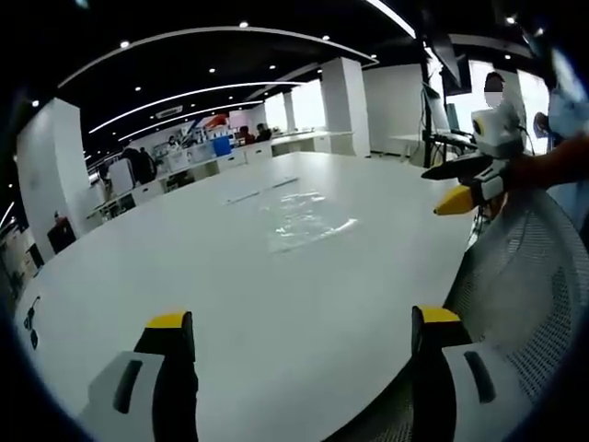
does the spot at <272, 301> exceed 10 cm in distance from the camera yes
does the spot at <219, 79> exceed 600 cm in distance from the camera no
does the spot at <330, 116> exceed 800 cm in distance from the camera no
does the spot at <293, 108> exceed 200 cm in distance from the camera yes
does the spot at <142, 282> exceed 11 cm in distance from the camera yes
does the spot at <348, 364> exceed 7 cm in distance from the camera yes
